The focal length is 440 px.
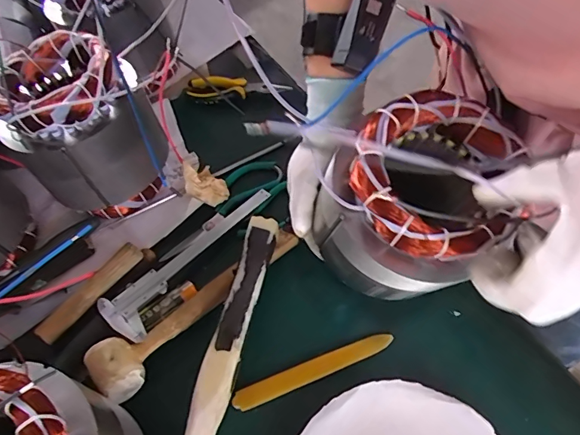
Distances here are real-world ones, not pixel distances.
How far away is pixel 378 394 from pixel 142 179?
34.4cm

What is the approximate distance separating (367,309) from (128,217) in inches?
12.31

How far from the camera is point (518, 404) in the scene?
0.408m

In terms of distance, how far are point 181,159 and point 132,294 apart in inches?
8.33

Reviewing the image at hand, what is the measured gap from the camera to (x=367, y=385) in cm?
40.6

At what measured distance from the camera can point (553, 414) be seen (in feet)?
1.313

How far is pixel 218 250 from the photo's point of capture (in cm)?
50.4

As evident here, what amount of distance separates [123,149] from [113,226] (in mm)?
115

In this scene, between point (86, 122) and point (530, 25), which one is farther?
point (86, 122)

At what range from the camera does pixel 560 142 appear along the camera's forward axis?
1.194 feet

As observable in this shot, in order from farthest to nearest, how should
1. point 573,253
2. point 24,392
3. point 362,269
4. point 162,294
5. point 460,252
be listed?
point 162,294 → point 362,269 → point 460,252 → point 24,392 → point 573,253

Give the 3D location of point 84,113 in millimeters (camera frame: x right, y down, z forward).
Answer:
(-206, -104, 437)

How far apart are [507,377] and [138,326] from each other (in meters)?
0.361

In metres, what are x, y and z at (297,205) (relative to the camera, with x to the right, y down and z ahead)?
(0.007, -0.012, 0.422)

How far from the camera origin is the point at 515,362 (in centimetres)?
43.0

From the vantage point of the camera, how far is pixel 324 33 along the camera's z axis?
0.382 meters

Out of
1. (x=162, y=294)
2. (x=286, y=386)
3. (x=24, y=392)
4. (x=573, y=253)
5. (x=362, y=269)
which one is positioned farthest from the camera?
(x=162, y=294)

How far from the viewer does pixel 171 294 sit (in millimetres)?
475

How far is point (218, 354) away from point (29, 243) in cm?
30.1

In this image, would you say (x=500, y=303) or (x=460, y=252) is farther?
(x=460, y=252)

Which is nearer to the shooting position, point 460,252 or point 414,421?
point 460,252

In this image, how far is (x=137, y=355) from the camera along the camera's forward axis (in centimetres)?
42.4

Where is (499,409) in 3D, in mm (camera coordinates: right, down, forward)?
(192, 175, 408)
